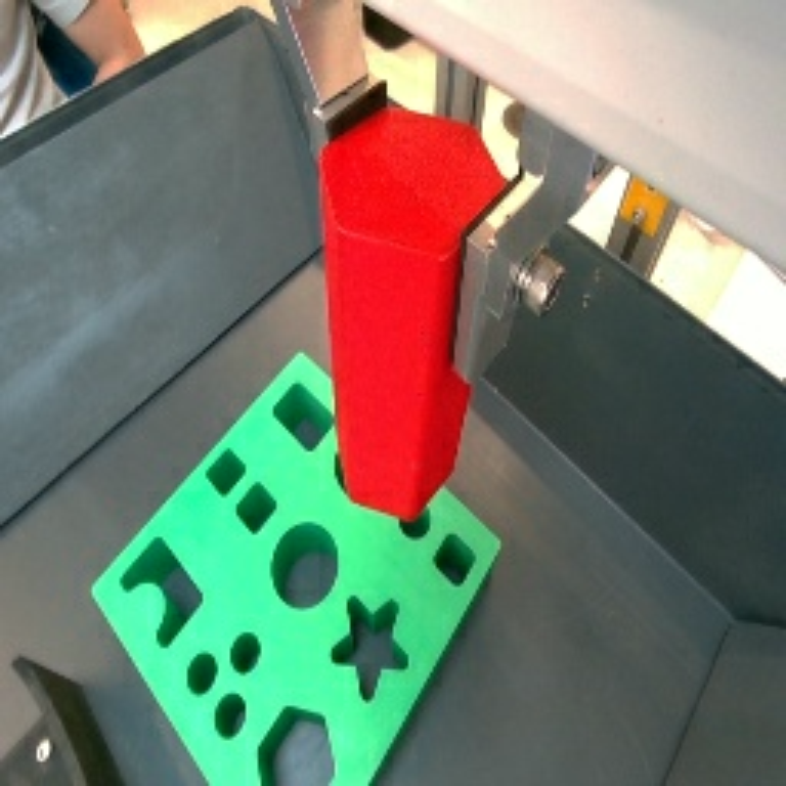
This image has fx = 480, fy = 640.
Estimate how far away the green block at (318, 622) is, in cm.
34.6
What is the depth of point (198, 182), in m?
0.518
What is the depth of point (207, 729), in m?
0.324
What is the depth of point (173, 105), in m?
0.503
